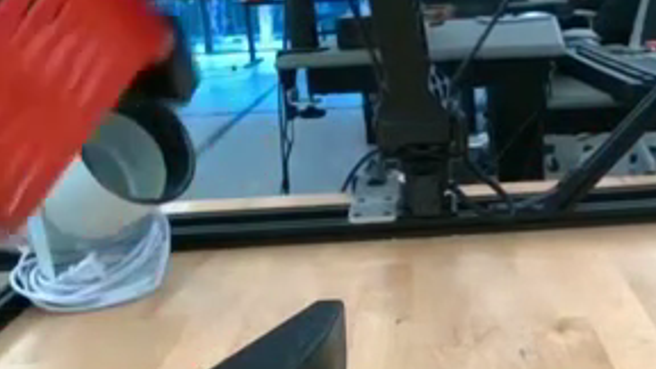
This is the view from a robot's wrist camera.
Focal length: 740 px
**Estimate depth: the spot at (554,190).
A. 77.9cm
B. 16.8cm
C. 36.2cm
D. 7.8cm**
A

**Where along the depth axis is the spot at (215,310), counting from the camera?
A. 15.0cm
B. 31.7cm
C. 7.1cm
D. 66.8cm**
D

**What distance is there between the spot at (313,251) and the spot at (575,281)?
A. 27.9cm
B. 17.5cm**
A

